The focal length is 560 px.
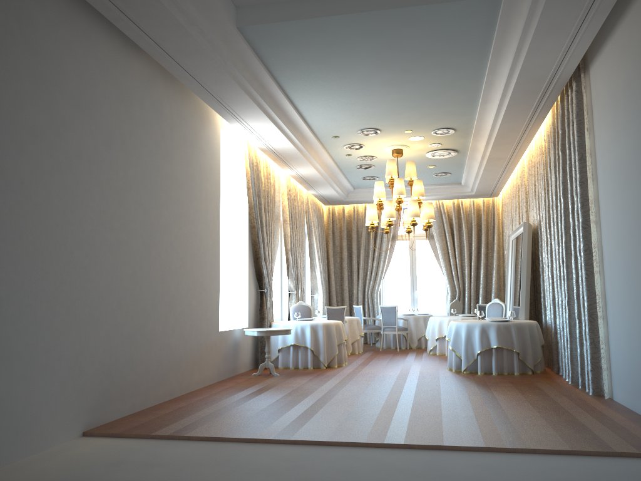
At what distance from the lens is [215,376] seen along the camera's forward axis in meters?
8.52

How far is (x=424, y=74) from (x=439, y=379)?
4.53 m

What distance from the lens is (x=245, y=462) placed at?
4352mm

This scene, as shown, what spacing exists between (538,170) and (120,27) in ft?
24.7

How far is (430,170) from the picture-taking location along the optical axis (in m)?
13.4

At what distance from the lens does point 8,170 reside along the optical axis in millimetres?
4485

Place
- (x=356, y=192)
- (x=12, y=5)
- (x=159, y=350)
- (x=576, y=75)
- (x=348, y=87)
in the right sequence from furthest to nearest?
(x=356, y=192) → (x=348, y=87) → (x=576, y=75) → (x=159, y=350) → (x=12, y=5)

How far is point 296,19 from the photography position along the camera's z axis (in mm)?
6170

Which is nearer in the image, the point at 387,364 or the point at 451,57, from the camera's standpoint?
the point at 451,57

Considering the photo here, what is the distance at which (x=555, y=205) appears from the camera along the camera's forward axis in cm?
870

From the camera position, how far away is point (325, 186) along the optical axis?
1386cm

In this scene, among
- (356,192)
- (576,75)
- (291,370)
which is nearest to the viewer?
(576,75)

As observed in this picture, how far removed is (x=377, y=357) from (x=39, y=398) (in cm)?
809

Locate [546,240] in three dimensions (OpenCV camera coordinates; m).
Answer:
(3.90, 0.01, 9.58)

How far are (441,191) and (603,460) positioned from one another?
37.2 ft

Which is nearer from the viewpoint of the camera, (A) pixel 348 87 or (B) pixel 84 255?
(B) pixel 84 255

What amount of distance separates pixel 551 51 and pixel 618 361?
12.0ft

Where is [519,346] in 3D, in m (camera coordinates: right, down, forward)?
(3.26, 1.73, 9.08)

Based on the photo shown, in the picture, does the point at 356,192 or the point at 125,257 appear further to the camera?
the point at 356,192

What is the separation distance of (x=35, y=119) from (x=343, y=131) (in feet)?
20.3

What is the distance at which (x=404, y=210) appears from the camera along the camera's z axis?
38.6ft

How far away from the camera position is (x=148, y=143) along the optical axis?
6726mm

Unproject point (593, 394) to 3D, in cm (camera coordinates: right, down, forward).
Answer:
(341, 192, 695)
